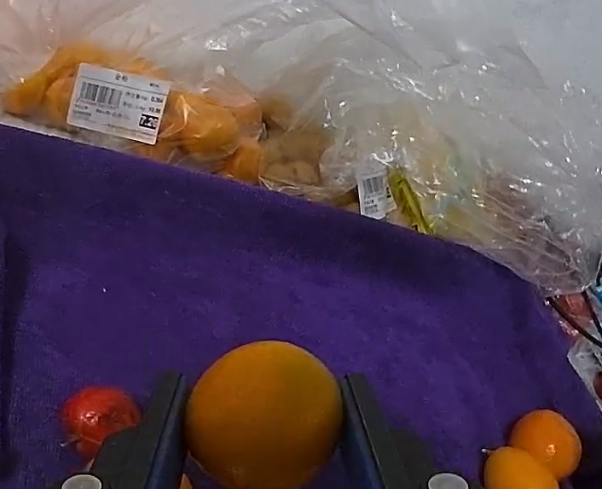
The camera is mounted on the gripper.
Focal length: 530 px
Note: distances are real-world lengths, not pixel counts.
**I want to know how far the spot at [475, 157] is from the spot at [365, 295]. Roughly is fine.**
That's roughly 11 centimeters.

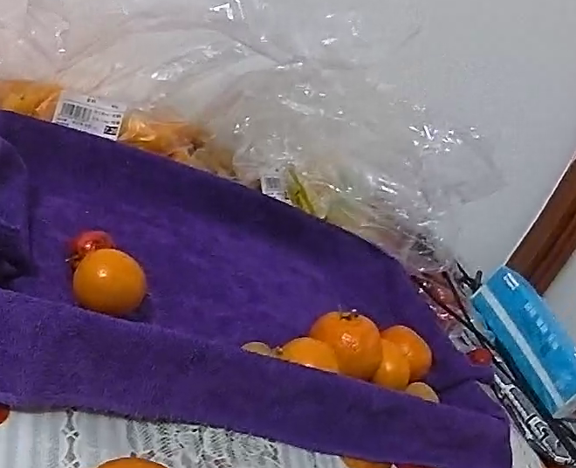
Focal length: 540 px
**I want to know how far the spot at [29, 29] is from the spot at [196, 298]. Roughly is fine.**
That's roughly 20 centimeters.

